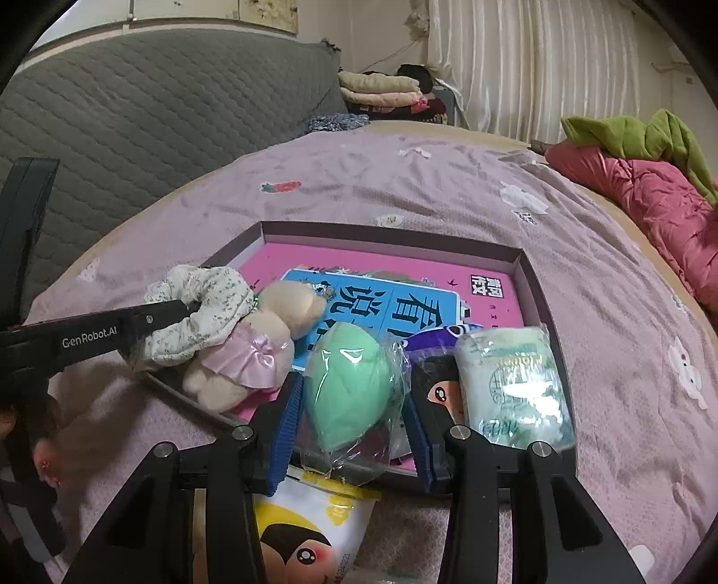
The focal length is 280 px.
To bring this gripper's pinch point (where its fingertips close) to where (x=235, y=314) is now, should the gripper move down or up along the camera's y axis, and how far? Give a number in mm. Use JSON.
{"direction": "up", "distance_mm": 32}

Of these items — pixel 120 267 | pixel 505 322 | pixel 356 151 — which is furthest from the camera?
pixel 356 151

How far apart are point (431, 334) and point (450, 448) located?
3.98 inches

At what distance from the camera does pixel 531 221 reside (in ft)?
1.085

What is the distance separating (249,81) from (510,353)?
113.6 centimetres

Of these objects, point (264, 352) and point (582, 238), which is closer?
point (264, 352)

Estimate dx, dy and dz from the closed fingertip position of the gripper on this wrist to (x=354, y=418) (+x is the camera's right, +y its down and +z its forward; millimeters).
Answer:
(-1, 6, -30)

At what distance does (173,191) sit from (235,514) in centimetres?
75.5

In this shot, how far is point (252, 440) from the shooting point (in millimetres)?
71

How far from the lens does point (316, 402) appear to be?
10.5 centimetres

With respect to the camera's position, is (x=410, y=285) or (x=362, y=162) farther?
(x=362, y=162)

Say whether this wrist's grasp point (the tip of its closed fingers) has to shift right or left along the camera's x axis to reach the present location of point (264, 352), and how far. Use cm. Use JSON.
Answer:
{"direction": "left", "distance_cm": 5.4}

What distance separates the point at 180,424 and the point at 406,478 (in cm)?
13.8

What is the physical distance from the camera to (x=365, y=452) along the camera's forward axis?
0.365ft

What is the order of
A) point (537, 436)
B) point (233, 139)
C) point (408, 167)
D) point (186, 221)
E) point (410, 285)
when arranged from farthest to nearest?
point (233, 139), point (408, 167), point (186, 221), point (410, 285), point (537, 436)

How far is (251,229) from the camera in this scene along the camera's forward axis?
1.006 feet

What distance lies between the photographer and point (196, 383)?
0.143 m

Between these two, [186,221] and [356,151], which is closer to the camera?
[186,221]

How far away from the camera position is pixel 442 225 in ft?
1.040

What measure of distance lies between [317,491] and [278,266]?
0.755 feet

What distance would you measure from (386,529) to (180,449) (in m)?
0.127

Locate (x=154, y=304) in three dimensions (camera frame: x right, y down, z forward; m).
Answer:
(-0.131, -0.002, 0.147)

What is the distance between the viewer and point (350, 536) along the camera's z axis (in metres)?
0.096

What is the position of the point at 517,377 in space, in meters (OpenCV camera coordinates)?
(0.082, 0.035, 0.120)

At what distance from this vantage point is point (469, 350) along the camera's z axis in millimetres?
137

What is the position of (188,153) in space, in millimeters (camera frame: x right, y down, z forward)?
(-467, -432, 587)

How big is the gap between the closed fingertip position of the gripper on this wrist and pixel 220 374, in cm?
7.7
